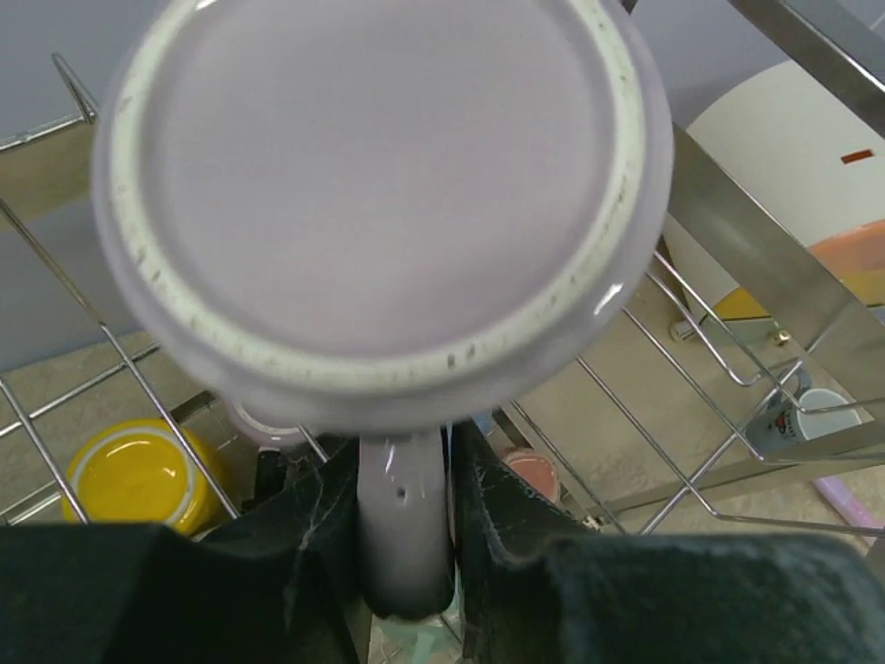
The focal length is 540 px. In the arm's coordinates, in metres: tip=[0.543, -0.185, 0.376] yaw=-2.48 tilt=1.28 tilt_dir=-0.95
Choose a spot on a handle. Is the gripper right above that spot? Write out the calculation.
Handle: at (407, 560)
Spot straight below the gripper: (419, 427)
Error right in the image ≈ -0.007 m
Error up in the image ≈ -0.036 m
Image right, in the arm's axes = (cos(yaw), sin(yaw)) = (cos(-2.48), sin(-2.48)) = (-0.789, -0.614)
Image up, in the arm's axes = (-sin(yaw), cos(yaw)) = (0.614, -0.789)
Move = error right × image right + error up × image up = -0.007 × (-0.789, -0.614) + (-0.036) × (0.614, -0.789) = (-0.017, 0.033) m
New position = tip + move = (0.543, -0.185) + (-0.017, 0.033) = (0.526, -0.152) m
Distance to move = √((-0.017)² + 0.033²) = 0.037 m
Lined up (within 0.02 m)? 0.037 ≥ 0.02, so no
